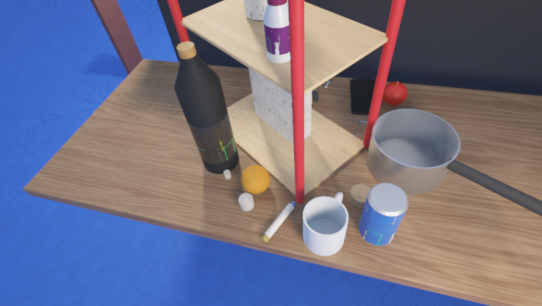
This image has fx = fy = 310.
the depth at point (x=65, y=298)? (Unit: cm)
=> 141
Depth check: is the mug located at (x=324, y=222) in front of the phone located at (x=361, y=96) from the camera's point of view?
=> Yes.
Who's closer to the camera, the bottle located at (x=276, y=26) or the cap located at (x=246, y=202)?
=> bottle
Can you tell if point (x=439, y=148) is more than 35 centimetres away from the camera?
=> Yes.
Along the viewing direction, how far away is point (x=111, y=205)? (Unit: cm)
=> 71
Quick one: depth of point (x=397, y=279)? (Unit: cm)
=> 57
